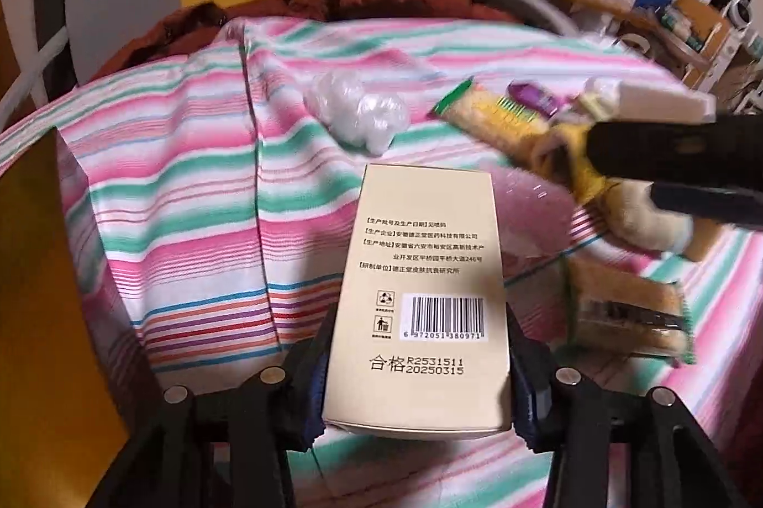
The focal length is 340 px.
The vertical direction in the picture that takes the cloth at (188, 166) to the beige carton at (419, 365) is down.
If the robot picked up the cloth at (188, 166), it would carry it to the beige carton at (419, 365) by moving it to the right in the frame.
the cloth at (188, 166) is the destination; in depth from the camera, the beige carton at (419, 365) goes farther
